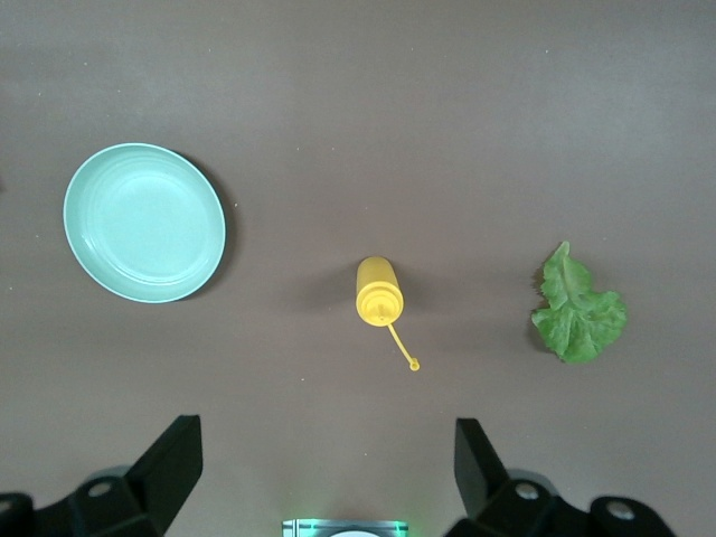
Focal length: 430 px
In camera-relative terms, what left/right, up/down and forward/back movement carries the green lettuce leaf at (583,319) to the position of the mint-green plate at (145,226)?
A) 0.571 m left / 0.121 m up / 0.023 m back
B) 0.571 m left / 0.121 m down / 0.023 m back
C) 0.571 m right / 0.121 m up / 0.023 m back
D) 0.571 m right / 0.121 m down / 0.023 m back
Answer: A)
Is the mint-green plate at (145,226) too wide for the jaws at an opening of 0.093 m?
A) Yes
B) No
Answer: A)
